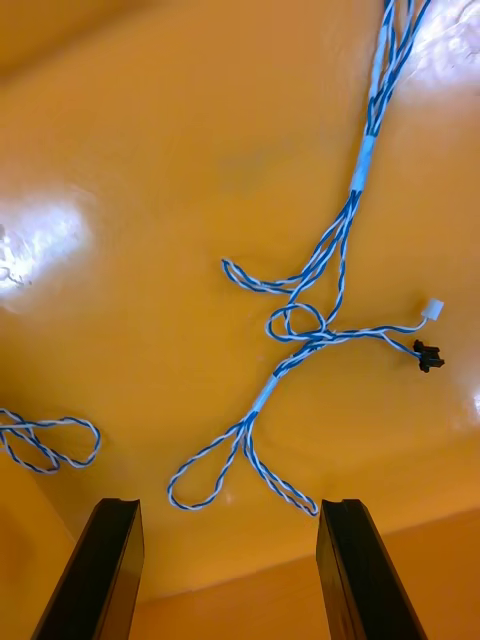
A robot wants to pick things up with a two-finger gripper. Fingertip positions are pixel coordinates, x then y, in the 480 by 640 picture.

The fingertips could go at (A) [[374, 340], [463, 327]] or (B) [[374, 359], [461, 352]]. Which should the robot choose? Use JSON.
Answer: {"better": "B", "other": "slips"}

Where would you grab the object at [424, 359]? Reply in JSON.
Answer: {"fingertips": [[371, 359], [465, 348]]}

